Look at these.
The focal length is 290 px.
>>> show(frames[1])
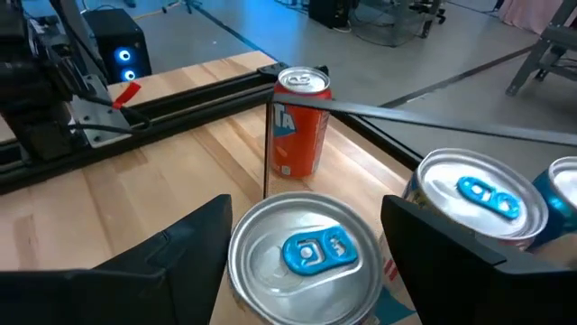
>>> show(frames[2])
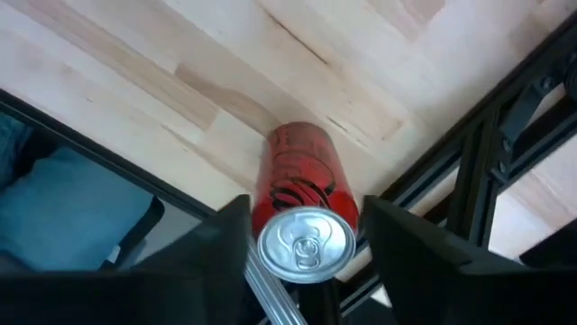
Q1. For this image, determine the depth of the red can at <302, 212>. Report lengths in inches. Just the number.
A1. 6.0

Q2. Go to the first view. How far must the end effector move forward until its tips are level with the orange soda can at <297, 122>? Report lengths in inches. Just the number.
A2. 8.1

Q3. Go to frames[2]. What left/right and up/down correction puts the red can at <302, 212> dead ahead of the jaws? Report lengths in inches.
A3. 0.1 to the left; 0.9 down

